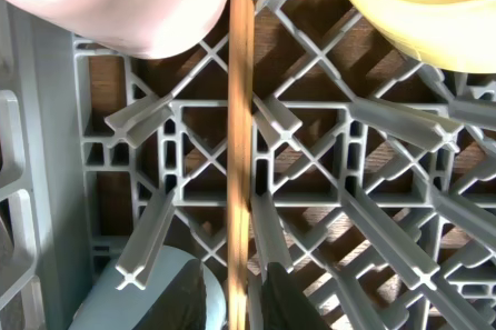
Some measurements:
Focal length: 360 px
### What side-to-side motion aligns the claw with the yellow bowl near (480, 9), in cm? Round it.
right 7 centimetres

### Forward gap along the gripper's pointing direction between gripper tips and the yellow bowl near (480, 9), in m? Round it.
roughly 0.04 metres

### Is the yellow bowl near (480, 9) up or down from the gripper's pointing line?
up

